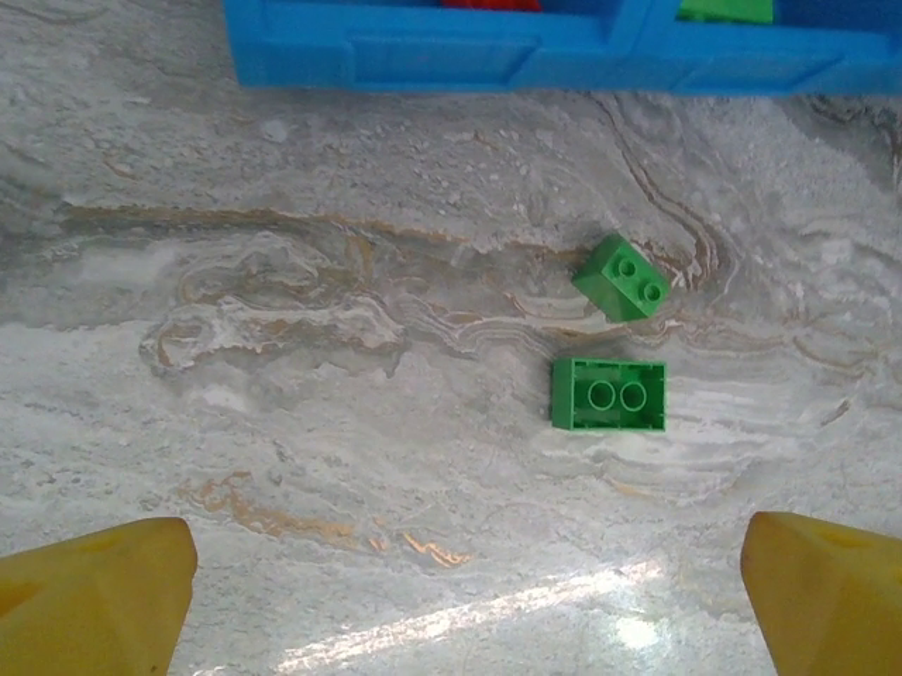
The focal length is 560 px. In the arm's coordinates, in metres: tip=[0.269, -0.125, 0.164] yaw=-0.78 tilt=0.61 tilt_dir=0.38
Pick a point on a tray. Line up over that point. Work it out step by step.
Tray: pixel (424, 58)
Where the gripper would land: (372, 457)
Offset right in the picture ≈ 0.013 m
Offset up in the picture ≈ 0.153 m
Picture right, in the arm's axes = (cos(yaw), sin(yaw)) = (cos(-0.78), sin(-0.78)) = (0.711, -0.703)
Picture up, in the arm's axes = (-sin(yaw), cos(yaw)) = (0.703, 0.711)
Move = offset right · picture right + offset up · picture up = 0.013 · (0.711, -0.703) + 0.153 · (0.703, 0.711) = (0.117, 0.100) m
Goal = tip + move = (0.269, -0.125) + (0.117, 0.100) = (0.386, -0.025) m
Length of the move = √(0.117² + 0.100²) = 0.154 m
Lined up to begin with (within 0.02 m)? 0.154 ≥ 0.02, so no
